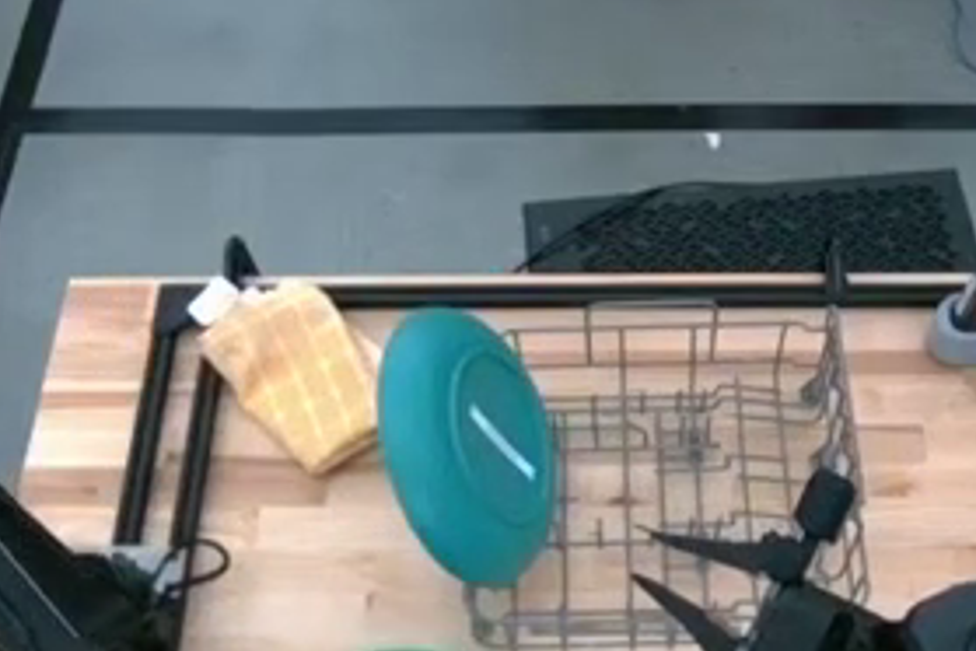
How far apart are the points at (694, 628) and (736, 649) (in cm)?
2.8
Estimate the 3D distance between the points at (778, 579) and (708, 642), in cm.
5.7
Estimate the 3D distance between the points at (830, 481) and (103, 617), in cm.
59.7
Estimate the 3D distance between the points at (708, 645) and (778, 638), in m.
0.07
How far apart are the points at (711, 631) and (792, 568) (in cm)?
6.1
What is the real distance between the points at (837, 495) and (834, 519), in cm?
1.5
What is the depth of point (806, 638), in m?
0.60
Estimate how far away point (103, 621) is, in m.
0.90
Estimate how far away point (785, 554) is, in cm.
66.4
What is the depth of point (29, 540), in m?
0.82
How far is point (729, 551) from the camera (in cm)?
67.5
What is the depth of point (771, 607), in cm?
68.3
